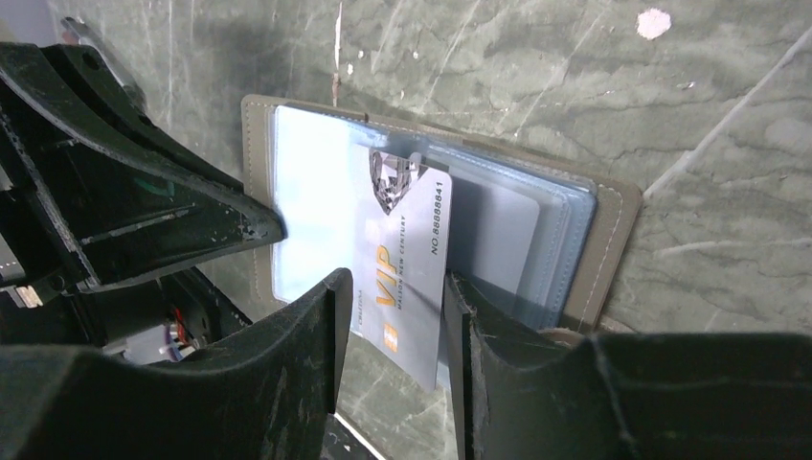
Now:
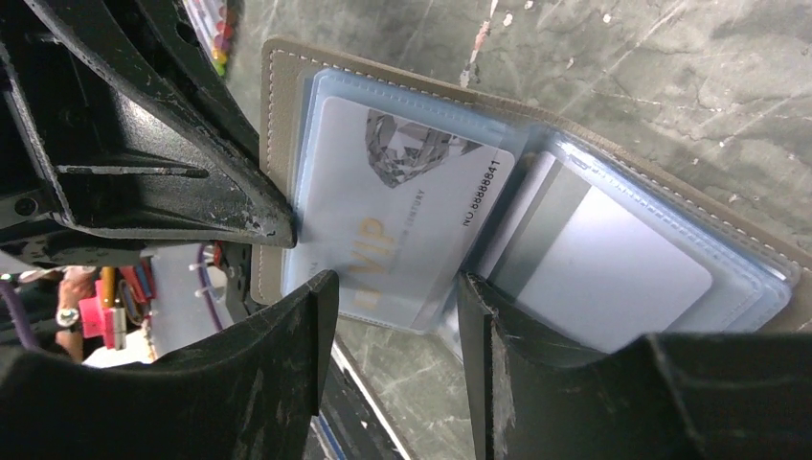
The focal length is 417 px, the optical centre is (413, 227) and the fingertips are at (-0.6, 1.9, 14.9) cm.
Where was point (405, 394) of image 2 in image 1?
[370, 407]
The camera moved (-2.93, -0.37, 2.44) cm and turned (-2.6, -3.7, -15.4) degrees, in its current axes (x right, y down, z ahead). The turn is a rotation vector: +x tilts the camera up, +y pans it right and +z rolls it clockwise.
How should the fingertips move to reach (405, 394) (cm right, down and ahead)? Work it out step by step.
Match in image 1: (370, 407)
Lens distortion: small
Without the rotation = (370, 407) rotated by (2.6, 3.7, 15.4) degrees = (355, 370)
Shift in x = 355 − 405 = -50 px
Pixels from centre = 355 − 413 = -58 px
Depth = (focal length × move right − pixels from centre × move ahead) / shift = (417 × (-2.93) − (-58) × 2.44) / (-50) = (-1221.81 − (-141.52)) / (-50) = -1080.29 / (-50) = 21.6 cm
Right of the camera = (x − centre x) × depth / focal length = (405 − 413) × 21.6 / 417 = -0.4 cm
Down from the camera = (y − centre y) × depth / focal length = (394 − 227) × 21.6 / 417 = 8.7 cm
From the fingertips = (right, down, depth) − fingertips = (-0.4, 8.7, 21.6) − (-0.6, 1.9, 14.9) = (0.2, 6.8, 6.7) cm
If I closed now, would that point be between the fingertips? no
